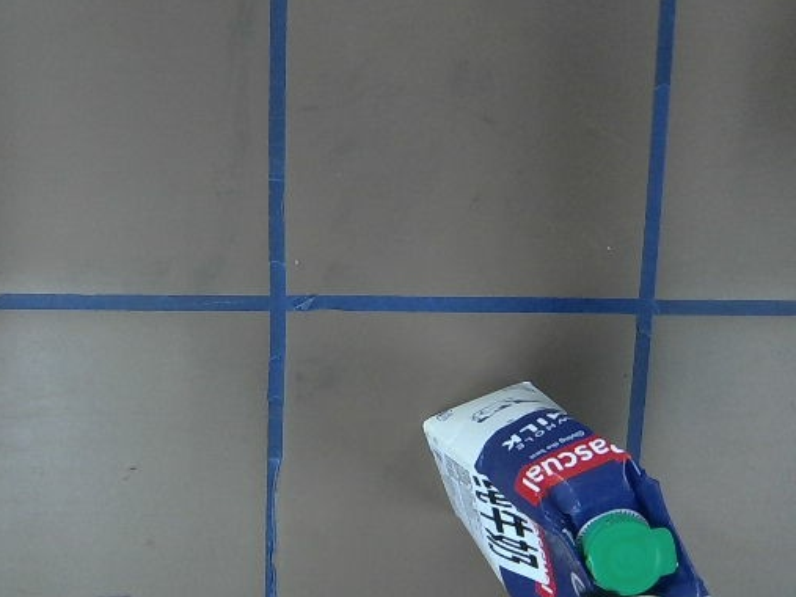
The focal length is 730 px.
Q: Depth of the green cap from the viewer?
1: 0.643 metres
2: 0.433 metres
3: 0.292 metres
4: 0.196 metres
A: 3: 0.292 metres
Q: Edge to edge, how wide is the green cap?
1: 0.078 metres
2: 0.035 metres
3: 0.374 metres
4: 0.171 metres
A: 2: 0.035 metres
